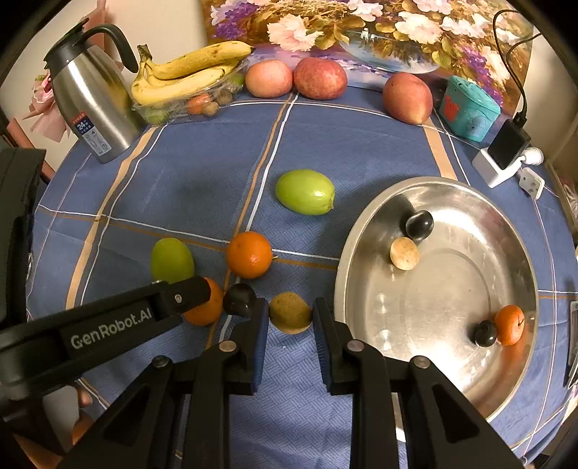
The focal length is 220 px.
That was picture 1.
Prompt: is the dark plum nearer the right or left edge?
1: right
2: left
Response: 1

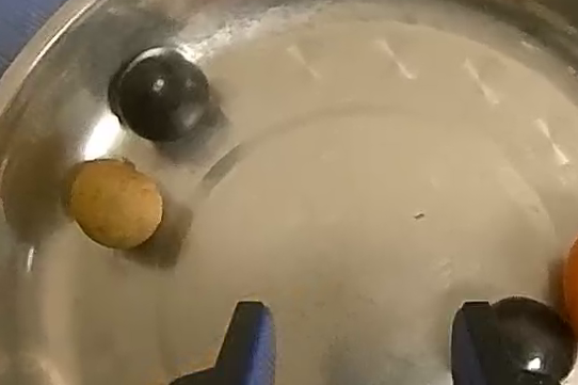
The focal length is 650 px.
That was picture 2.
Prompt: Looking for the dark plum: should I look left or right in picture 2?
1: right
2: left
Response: 2

